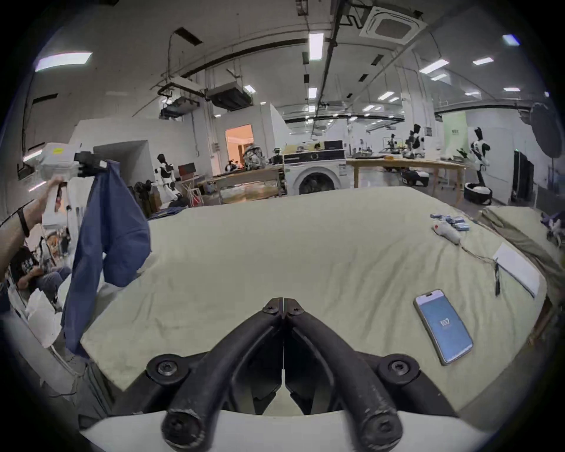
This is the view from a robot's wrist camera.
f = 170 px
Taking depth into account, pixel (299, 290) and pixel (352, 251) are 0.19 m apart.
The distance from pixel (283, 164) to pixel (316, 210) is 0.90 m.
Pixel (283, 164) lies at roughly 1.50 m from the camera.
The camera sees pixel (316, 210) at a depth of 0.76 m.
